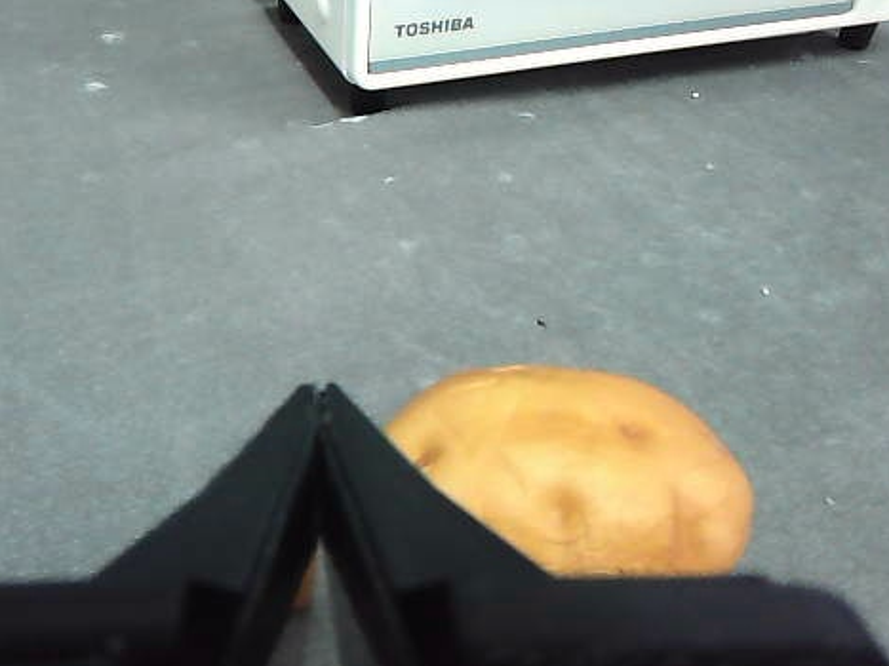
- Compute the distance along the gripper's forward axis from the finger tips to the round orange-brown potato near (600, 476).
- 4.9 cm.
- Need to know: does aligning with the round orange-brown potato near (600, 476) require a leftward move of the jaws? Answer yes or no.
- No.
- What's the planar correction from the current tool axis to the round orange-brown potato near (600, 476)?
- 5.9 cm right, then 4.0 cm down.
